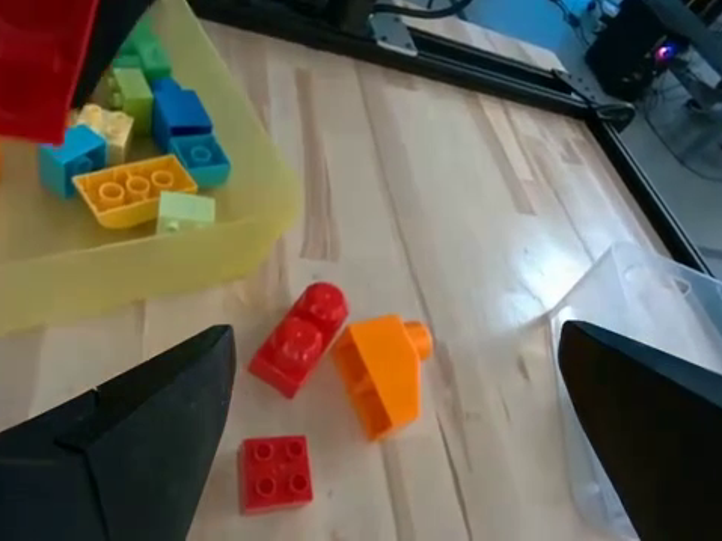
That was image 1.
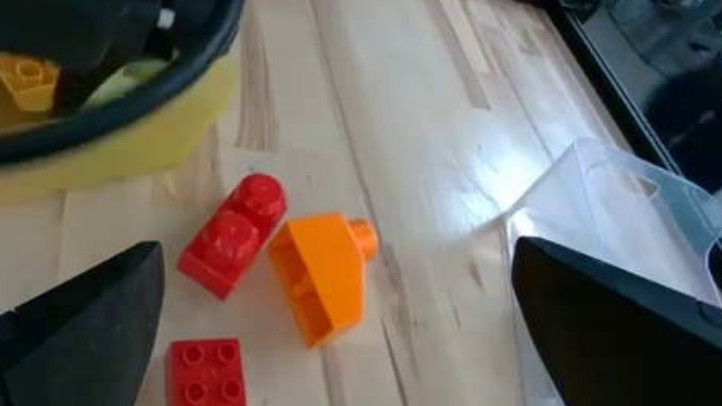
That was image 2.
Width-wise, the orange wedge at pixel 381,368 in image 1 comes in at 6.0cm.
